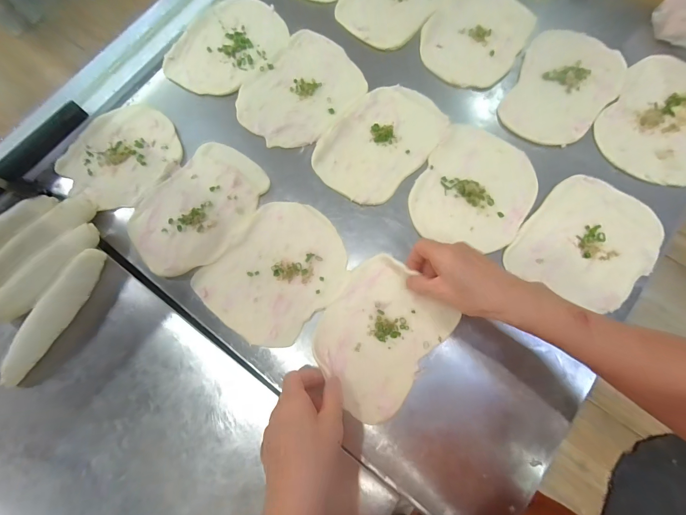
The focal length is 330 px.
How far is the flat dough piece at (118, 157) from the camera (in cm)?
44.2
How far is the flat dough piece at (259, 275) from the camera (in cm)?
38.5
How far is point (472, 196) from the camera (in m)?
0.401
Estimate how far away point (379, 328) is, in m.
0.354
